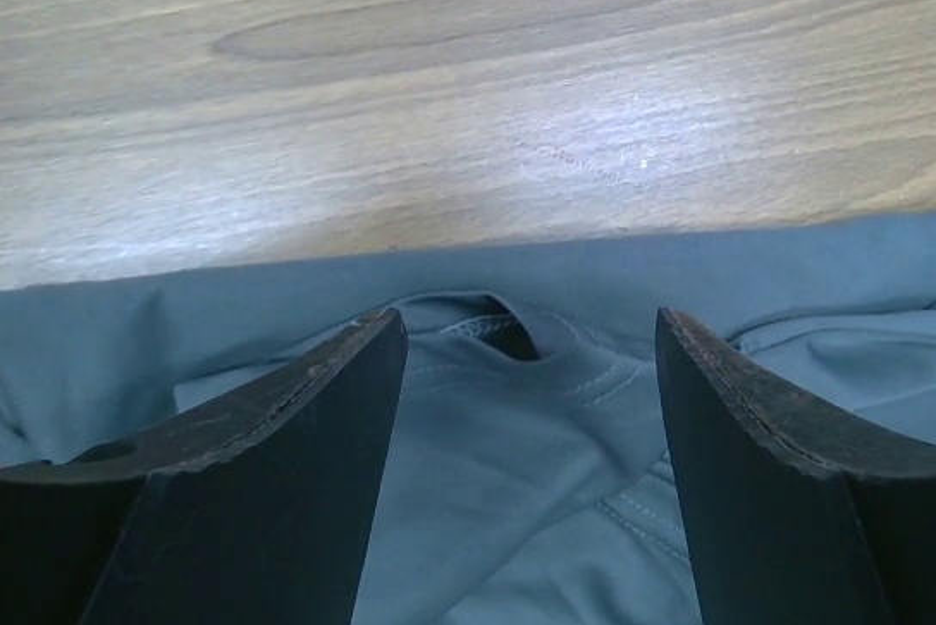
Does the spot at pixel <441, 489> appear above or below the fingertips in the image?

In the image, the spot at pixel <441, 489> is below the fingertips.

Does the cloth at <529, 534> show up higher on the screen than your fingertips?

No.

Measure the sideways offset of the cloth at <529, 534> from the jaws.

That's 0.2 centimeters left.

